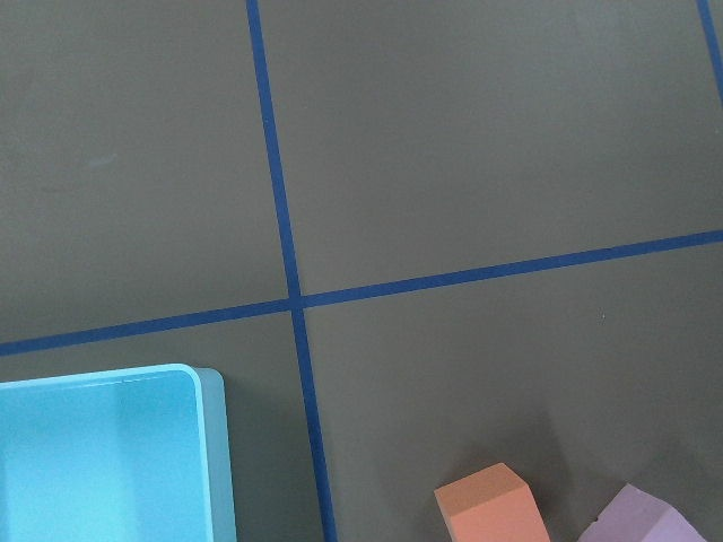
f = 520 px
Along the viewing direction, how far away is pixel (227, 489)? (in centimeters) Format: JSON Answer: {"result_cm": 39.3}
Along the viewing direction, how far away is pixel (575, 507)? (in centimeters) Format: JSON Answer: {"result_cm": 42.6}
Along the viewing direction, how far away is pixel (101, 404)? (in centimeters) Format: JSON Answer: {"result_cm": 41.8}
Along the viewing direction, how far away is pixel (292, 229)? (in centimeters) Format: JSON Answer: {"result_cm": 44.0}
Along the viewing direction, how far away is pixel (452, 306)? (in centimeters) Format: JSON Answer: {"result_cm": 43.8}
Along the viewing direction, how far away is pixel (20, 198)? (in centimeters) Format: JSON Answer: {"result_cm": 43.3}
